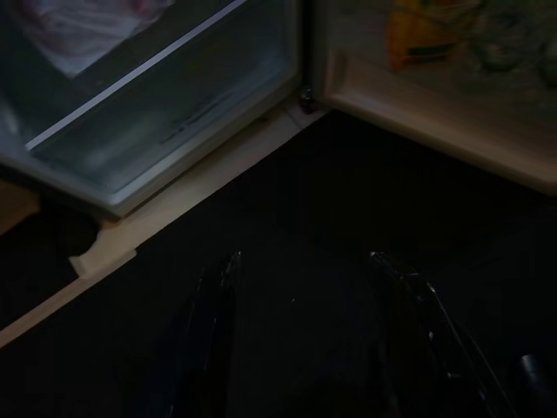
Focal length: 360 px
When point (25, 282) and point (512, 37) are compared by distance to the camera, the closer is point (512, 37).
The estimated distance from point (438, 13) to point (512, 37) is 0.07 m.
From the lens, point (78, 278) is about 0.65 m away.
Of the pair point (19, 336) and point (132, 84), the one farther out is point (19, 336).
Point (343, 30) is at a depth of 0.42 m.
